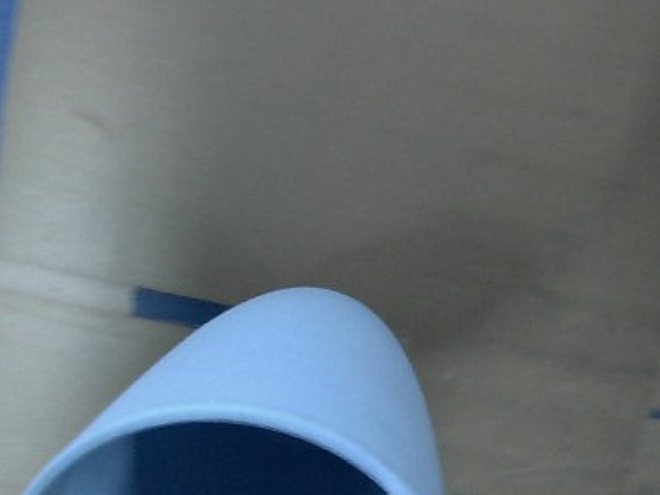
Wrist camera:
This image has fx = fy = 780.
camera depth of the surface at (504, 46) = 0.242m.
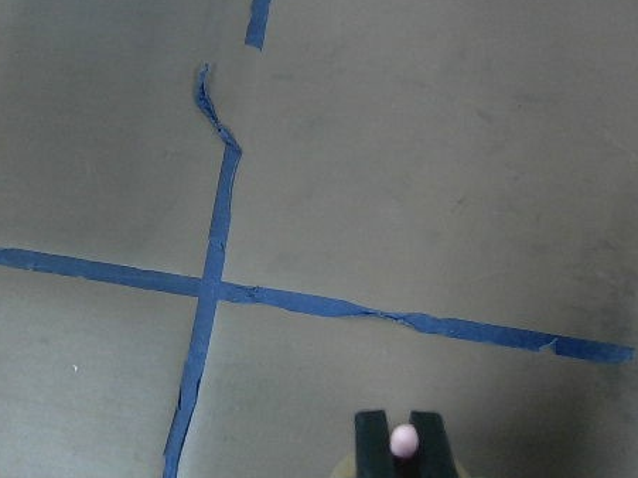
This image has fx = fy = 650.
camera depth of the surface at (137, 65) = 0.364m.
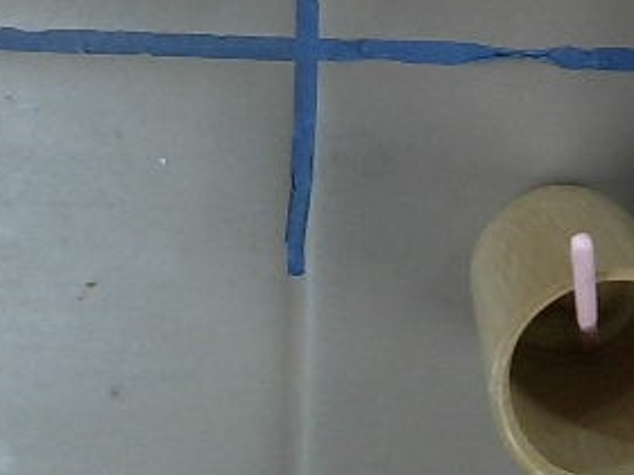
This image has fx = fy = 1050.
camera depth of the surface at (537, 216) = 0.408m.
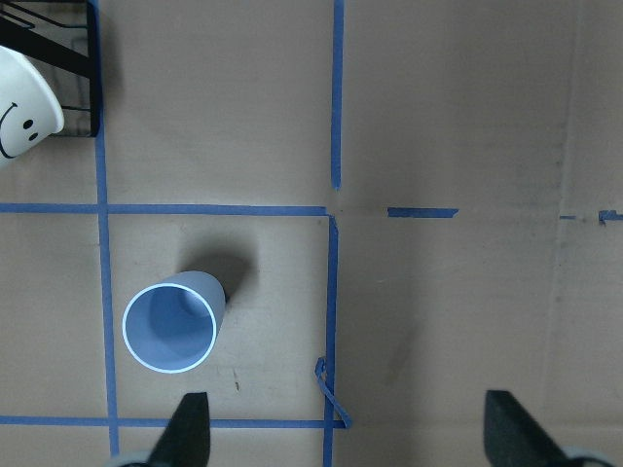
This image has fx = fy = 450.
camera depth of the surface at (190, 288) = 0.380m.
